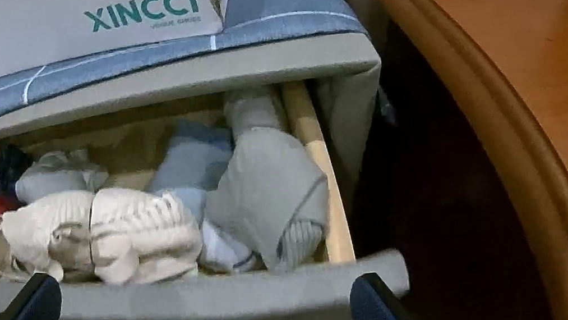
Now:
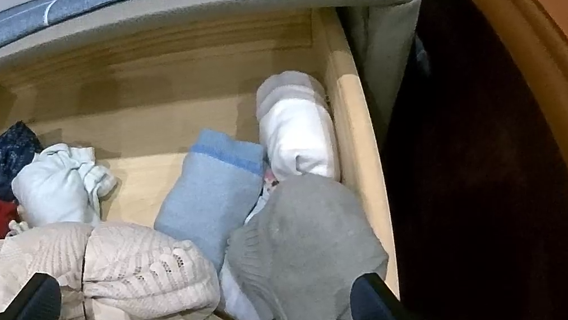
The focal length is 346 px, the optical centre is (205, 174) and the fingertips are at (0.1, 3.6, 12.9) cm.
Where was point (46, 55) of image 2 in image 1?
[27, 131]
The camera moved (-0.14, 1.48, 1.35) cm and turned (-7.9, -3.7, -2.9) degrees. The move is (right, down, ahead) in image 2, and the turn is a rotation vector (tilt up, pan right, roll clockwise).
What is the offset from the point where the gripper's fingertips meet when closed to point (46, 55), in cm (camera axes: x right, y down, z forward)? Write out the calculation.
Match in image 1: (27, 131)
Lens distortion: too large to triangulate
Depth ≈ 19.9 cm
Right of the camera ≈ -10.4 cm
Down from the camera ≈ -7.7 cm
From the fingertips = (right, down, depth) − fingertips = (-10.4, -7.7, 19.9) − (0.1, 3.6, 12.9) = (-10.5, -11.3, 7.0) cm
Between the fingers? no
